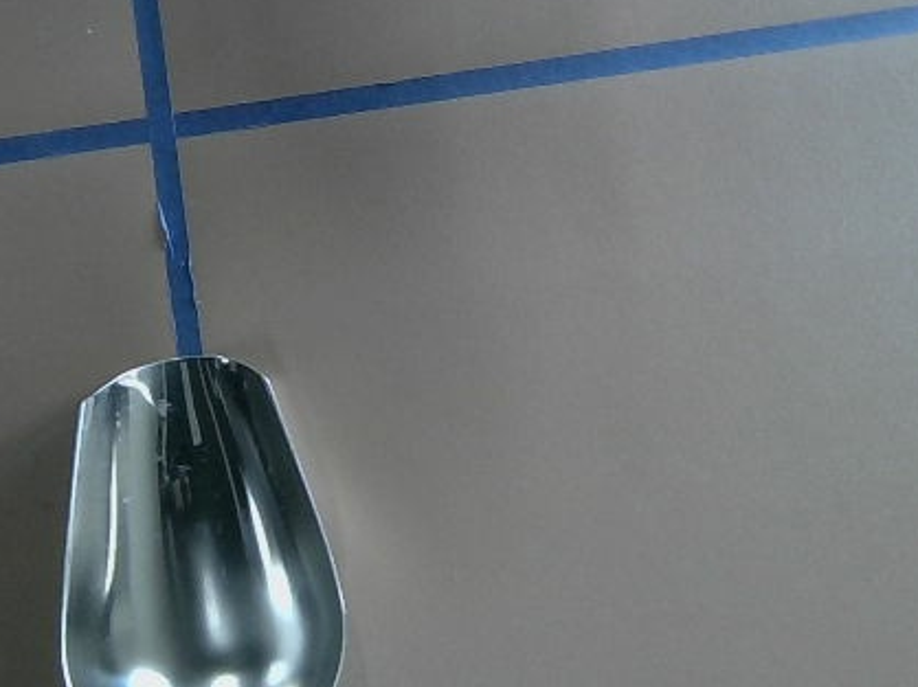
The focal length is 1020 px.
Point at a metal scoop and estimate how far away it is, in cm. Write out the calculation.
Position in the image: (203, 593)
Endpoints: (64, 609), (341, 609)
Apparent span = 341 - 64 = 277 px
Physical span ~ 9.6 cm
Depth = focal length * physical span / apparent span = 1020 * 9.6 / 277 = 35.4 cm
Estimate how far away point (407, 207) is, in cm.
38.9
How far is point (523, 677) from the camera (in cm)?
38.2
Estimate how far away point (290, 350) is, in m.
0.39
